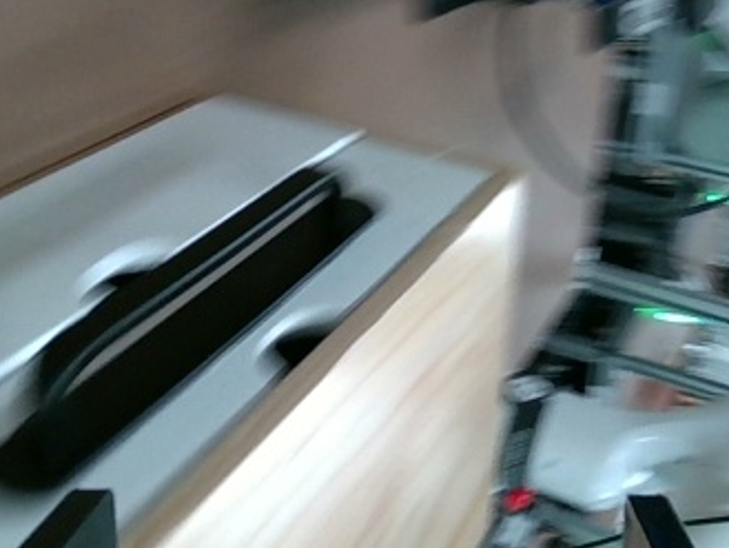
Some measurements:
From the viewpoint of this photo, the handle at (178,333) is twelve inches away.
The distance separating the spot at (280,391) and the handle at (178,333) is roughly two inches.
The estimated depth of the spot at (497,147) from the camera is forty-one inches.
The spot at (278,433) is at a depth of eleven inches.
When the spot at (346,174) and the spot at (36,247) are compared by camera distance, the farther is the spot at (346,174).
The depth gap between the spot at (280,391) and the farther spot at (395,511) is four inches.
